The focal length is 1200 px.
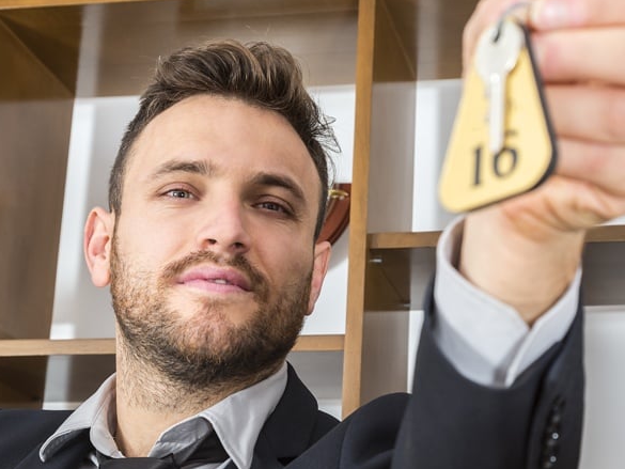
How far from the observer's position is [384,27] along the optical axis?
8.03 feet

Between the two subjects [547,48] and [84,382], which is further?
[84,382]

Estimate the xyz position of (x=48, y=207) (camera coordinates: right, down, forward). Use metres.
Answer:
(-0.61, -0.06, 2.76)

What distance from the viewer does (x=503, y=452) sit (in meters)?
0.99

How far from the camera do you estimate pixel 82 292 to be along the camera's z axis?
110 inches

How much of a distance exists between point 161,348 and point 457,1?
101 cm

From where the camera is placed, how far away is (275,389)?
184 cm

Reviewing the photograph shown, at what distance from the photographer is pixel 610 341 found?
96.5 inches

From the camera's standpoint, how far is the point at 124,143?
217 centimetres

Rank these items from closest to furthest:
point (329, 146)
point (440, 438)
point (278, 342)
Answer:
point (440, 438) < point (278, 342) < point (329, 146)

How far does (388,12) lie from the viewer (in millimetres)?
2465

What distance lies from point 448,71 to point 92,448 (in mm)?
1260

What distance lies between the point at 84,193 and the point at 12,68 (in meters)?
0.35

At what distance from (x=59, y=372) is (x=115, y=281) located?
648 mm

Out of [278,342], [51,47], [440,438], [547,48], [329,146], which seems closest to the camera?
[547,48]

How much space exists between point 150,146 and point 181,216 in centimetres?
21

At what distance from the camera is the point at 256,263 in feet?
6.03

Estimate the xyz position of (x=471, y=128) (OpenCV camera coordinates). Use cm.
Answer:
(11, -7, 83)

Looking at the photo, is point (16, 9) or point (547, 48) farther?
point (16, 9)

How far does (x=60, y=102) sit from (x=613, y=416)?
1453 mm

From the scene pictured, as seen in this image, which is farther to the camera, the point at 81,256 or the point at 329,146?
the point at 81,256

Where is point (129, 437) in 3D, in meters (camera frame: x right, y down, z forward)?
(-0.29, 0.32, 1.91)

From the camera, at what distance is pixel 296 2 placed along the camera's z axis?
8.08ft
